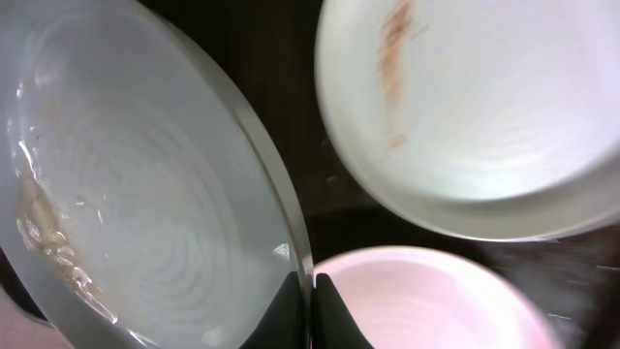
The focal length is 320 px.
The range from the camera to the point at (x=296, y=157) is 0.20 meters.
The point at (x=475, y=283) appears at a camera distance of 0.19 meters.
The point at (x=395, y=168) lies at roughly 0.19 meters from the camera.
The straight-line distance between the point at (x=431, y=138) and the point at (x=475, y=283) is 0.10 meters.
